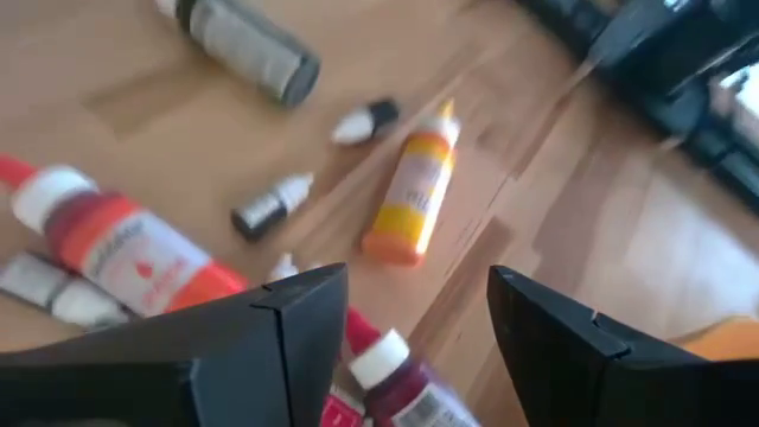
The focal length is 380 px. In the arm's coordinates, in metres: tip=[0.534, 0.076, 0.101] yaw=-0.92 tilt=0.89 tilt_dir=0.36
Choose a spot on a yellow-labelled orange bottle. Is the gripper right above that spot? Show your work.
Yellow-labelled orange bottle: pixel (396, 239)
Going straight down, the gripper lands at: (338, 337)
Gap right in the picture ~ 0.020 m
Gap up in the picture ~ 0.044 m
Picture right, in the arm's axes = (cos(yaw), sin(yaw)) = (cos(-0.92), sin(-0.92)) = (0.606, -0.796)
Picture up, in the arm's axes = (-sin(yaw), cos(yaw)) = (0.796, 0.606)
Move = gap right * picture right + gap up * picture up = 0.020 * (0.606, -0.796) + 0.044 * (0.796, 0.606) = (0.047, 0.011) m
Target = tip + move = (0.534, 0.076) + (0.047, 0.011) = (0.581, 0.087) m
Distance to move = sqrt(0.047**2 + 0.011**2) = 0.048 m
Lined up (within 0.02 m)? 0.048 >= 0.02, so no
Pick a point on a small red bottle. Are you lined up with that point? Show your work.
Small red bottle: pixel (112, 241)
Going straight down, the gripper lands at: (338, 337)
Gap right in the picture ~ -0.101 m
Gap up in the picture ~ 0.024 m
Picture right, in the arm's axes = (cos(yaw), sin(yaw)) = (cos(-0.92), sin(-0.92)) = (0.606, -0.796)
Picture up, in the arm's axes = (-sin(yaw), cos(yaw)) = (0.796, 0.606)
Move = gap right * picture right + gap up * picture up = -0.101 * (0.606, -0.796) + 0.024 * (0.796, 0.606) = (-0.042, 0.095) m
Target = tip + move = (0.534, 0.076) + (-0.042, 0.095) = (0.492, 0.171) m
Distance to move = sqrt((-0.042)**2 + 0.095**2) = 0.104 m
Lined up (within 0.02 m)? 0.104 >= 0.02, so no
